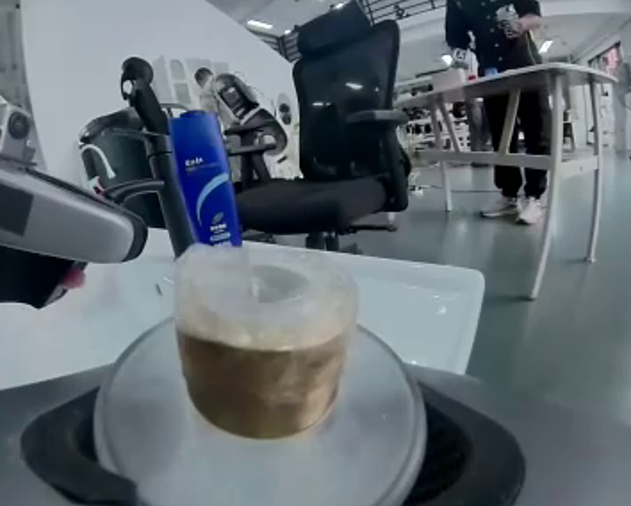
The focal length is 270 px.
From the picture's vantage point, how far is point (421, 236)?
153.6cm

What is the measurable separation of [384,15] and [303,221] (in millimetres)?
6428

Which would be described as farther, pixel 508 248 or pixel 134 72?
pixel 508 248

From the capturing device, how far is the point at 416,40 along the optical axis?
4465mm

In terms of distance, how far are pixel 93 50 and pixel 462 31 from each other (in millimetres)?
2757

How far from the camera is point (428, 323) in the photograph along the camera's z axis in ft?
0.632

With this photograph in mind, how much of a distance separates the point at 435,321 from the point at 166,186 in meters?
0.341

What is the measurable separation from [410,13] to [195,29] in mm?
4448

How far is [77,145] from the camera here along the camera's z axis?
1.332 meters

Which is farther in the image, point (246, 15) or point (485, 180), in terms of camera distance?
point (246, 15)

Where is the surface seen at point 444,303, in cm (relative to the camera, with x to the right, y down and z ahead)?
(10.1, 4.0, 20.5)

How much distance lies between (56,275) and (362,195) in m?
0.652

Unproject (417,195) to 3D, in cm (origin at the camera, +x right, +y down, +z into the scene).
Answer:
(92.1, -49.9, 234.4)

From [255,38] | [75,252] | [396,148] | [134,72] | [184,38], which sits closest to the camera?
[75,252]

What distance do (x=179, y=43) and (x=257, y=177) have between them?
2.646m

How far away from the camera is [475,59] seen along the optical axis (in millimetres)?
1267

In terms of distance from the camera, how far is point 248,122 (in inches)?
41.13

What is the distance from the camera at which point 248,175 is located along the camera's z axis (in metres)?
1.074

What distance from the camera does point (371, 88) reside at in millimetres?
883

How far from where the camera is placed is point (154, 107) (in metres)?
0.862

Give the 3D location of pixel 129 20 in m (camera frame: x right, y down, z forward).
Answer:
(-1.776, -2.358, 1.695)

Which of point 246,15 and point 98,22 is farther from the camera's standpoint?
point 246,15

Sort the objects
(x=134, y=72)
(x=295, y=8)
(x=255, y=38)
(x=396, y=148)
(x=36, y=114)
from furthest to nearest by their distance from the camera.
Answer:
1. (x=295, y=8)
2. (x=255, y=38)
3. (x=36, y=114)
4. (x=134, y=72)
5. (x=396, y=148)
